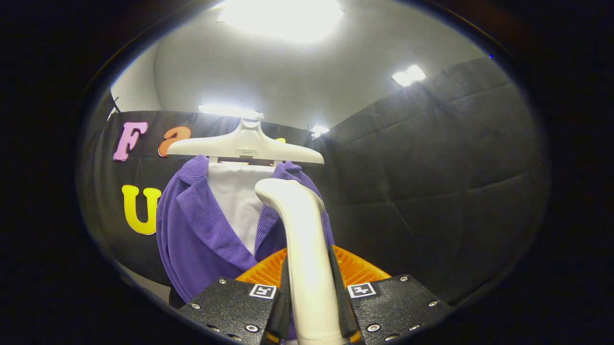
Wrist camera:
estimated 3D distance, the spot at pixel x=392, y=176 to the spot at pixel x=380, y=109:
16.1 inches
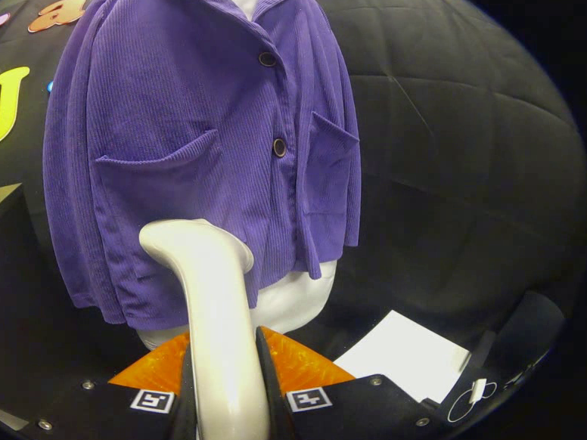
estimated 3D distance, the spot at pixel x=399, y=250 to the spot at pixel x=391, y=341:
13.2 inches
